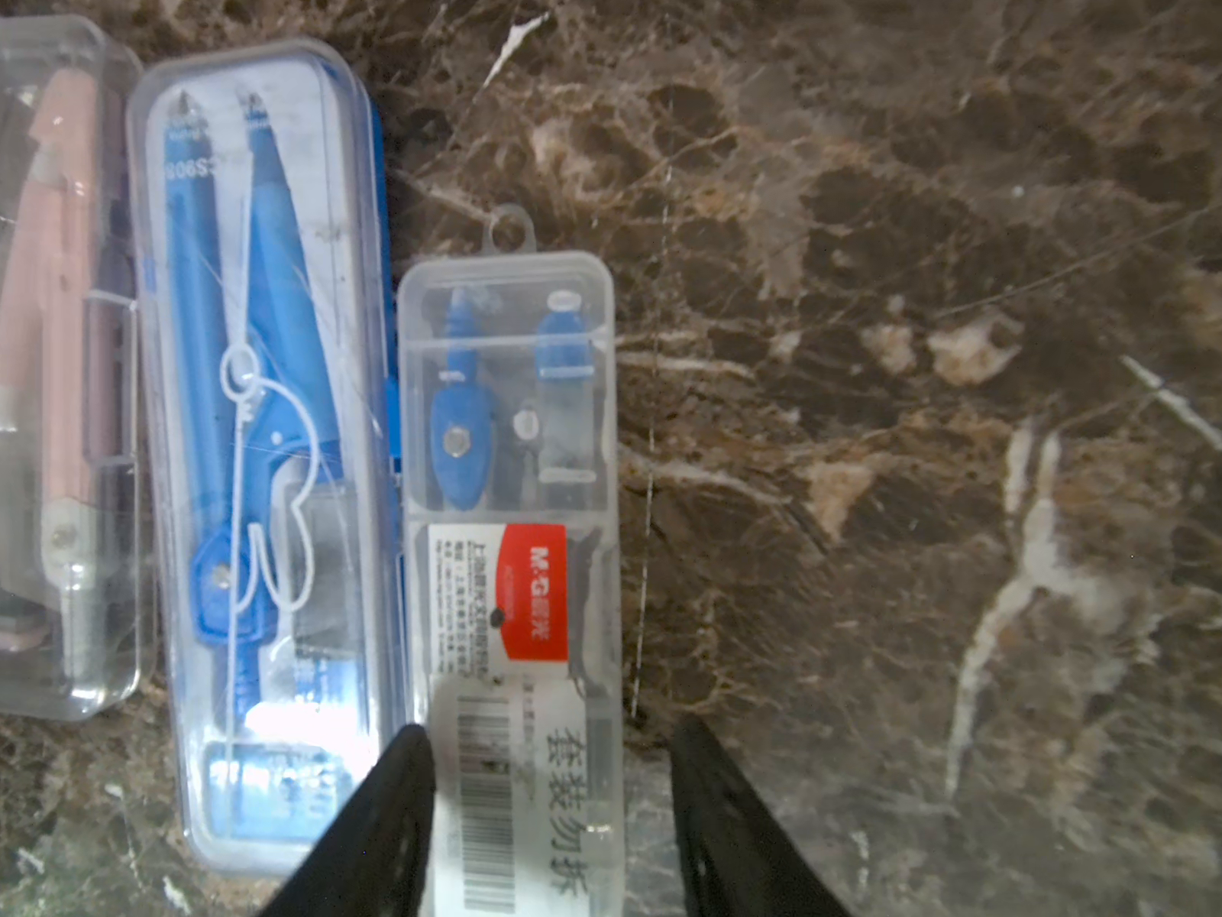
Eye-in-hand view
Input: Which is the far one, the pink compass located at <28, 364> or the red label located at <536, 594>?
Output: The pink compass
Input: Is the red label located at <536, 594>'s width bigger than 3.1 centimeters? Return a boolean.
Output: False
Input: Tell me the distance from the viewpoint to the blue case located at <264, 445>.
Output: 10.3 centimeters
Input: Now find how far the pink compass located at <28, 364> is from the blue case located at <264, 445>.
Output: 6.3 centimeters
